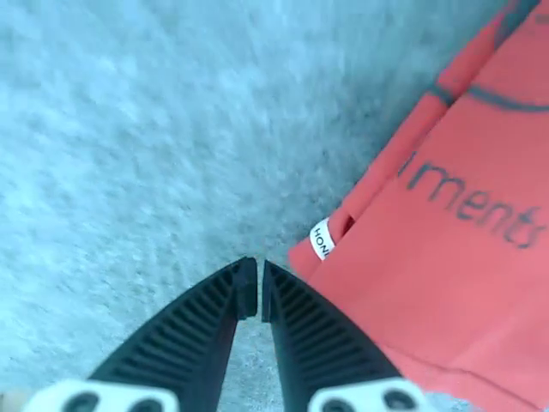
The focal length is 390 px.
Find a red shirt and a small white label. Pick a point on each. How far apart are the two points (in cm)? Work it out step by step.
Red shirt: at (446, 258), depth ≈ 15.5 cm
Small white label: at (319, 239), depth ≈ 16.5 cm
Gap across the image ≈ 5.0 cm
Depth gap = 16.5 - 15.5 = 1.0 cm
Distance = √(gap across the image² + depth gap²) = √(5.0² + 1.0²) = 5.1 cm
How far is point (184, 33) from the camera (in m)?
0.14
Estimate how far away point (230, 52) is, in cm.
14.4
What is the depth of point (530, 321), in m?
0.17
